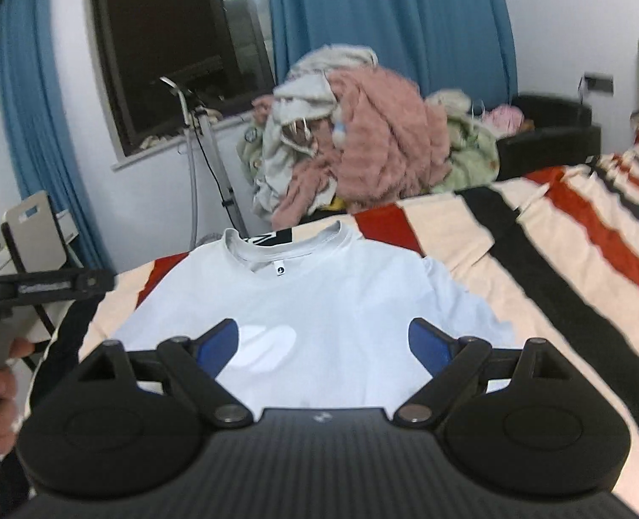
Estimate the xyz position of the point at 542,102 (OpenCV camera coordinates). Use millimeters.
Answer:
(1243, -866, 1248)

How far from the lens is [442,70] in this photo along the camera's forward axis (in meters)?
1.441

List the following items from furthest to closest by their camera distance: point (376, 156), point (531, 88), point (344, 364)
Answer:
point (531, 88) > point (376, 156) > point (344, 364)

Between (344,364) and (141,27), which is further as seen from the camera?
(141,27)

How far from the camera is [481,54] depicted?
1404mm

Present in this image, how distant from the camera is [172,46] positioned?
134.0 centimetres

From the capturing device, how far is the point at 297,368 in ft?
1.086

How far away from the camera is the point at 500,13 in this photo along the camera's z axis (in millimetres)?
1245

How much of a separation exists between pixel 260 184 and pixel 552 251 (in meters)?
1.147

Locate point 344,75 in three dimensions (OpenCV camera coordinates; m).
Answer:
(0.092, -0.676, 1.011)

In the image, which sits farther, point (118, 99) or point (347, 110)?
point (118, 99)

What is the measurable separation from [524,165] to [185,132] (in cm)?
144.6

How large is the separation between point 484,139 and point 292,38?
3.397 ft

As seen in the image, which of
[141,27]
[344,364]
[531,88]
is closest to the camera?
[344,364]

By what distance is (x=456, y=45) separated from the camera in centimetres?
136.7

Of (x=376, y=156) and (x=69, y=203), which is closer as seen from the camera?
(x=376, y=156)

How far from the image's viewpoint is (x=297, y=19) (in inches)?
48.40

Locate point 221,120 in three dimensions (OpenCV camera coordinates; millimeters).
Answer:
(-521, -731, 1482)

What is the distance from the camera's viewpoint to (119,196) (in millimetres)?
1571

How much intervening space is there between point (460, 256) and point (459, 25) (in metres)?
1.701

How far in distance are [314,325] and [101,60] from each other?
1975 millimetres

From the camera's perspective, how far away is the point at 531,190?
532 mm

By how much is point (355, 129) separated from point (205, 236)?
3.517ft
